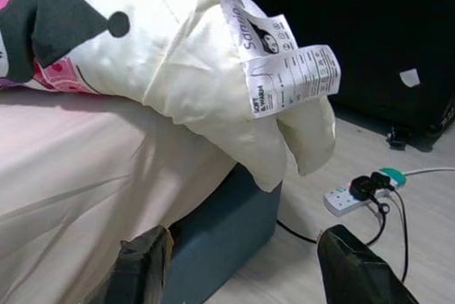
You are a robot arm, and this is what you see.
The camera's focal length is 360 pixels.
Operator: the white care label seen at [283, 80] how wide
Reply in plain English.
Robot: The span of the white care label seen at [283, 80] from edge to edge is 4.4 cm.
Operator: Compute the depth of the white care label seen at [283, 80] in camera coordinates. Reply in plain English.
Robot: From the viewpoint of this photo, the white care label seen at [283, 80] is 31.6 cm away.
